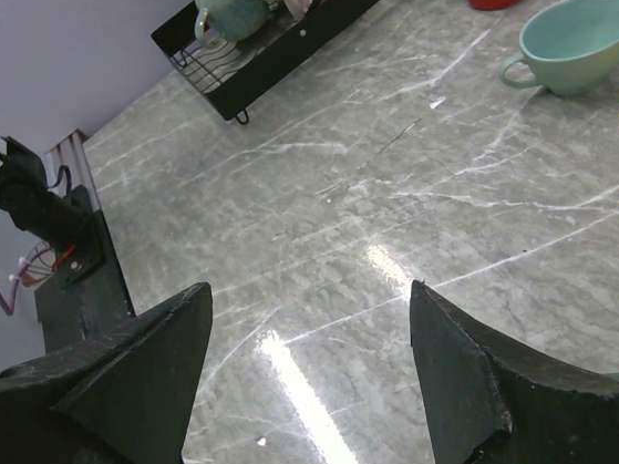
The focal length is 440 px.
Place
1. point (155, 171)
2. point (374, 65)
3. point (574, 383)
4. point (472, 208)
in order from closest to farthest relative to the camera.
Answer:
point (574, 383) → point (472, 208) → point (374, 65) → point (155, 171)

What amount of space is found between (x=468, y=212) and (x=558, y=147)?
10.0cm

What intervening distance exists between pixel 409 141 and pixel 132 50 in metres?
0.60

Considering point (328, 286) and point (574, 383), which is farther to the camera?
point (328, 286)

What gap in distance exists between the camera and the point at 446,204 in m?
0.41

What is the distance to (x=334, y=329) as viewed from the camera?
0.39 meters

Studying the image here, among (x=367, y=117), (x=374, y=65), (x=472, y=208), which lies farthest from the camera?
(x=374, y=65)

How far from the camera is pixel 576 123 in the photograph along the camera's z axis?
0.39 m

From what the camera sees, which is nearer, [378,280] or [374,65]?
[378,280]

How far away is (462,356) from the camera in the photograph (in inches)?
3.46

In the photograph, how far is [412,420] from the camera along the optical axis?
1.047ft

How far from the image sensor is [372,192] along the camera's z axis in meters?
0.45

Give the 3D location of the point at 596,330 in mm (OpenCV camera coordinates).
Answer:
(203, 70, 298)

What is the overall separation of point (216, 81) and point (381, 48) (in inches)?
10.61

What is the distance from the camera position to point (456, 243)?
0.38 meters

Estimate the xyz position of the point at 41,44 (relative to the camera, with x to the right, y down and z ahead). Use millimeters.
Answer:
(-449, -314, 743)

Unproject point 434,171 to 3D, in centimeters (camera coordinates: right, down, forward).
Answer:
(12.5, -6.1, 43.3)

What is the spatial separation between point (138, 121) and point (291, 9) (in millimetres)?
342

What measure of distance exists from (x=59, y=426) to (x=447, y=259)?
1.145 ft

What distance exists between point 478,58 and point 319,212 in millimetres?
256

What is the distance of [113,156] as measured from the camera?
73.8 cm

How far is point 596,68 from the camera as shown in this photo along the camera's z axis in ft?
1.21

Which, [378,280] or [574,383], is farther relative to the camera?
[378,280]
